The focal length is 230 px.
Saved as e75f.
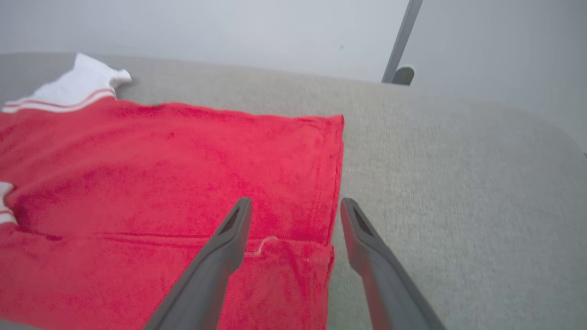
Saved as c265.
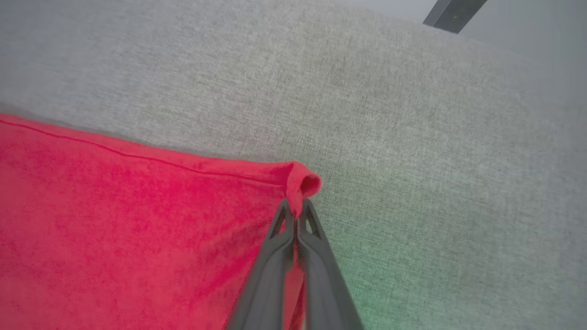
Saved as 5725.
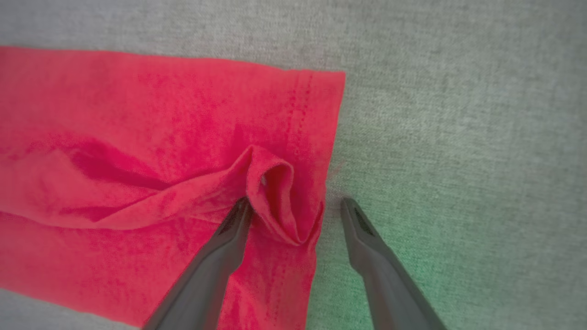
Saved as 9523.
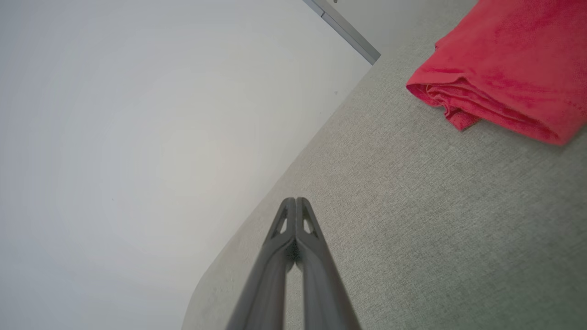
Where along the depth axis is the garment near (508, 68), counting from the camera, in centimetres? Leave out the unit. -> 13.2
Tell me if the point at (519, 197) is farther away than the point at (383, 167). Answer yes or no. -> No.
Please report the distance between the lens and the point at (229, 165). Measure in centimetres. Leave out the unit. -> 61.8
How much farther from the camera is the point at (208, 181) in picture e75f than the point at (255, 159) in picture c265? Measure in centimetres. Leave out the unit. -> 9.3
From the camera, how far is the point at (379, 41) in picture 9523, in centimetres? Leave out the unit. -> 57.1
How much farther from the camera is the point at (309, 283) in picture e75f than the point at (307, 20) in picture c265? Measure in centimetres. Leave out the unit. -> 2.3
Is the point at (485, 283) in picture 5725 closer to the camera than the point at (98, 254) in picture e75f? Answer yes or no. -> Yes.
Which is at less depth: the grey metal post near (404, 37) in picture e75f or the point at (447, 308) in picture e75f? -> point at (447, 308) in picture e75f
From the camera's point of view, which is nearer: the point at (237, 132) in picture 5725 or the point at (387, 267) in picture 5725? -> point at (387, 267) in picture 5725
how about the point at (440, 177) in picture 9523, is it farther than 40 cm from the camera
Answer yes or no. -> No.
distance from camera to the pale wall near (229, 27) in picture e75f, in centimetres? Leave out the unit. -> 46.7
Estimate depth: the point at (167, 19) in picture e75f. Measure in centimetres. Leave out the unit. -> 47.2
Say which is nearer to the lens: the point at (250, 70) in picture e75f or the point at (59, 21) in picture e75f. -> point at (250, 70) in picture e75f
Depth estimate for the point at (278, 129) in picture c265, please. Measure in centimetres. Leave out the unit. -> 12.2
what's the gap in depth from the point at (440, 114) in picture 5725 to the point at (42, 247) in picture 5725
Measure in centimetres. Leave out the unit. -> 2.6
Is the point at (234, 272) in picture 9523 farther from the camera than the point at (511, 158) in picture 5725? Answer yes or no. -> Yes.
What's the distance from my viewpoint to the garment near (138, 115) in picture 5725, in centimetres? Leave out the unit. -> 10.7
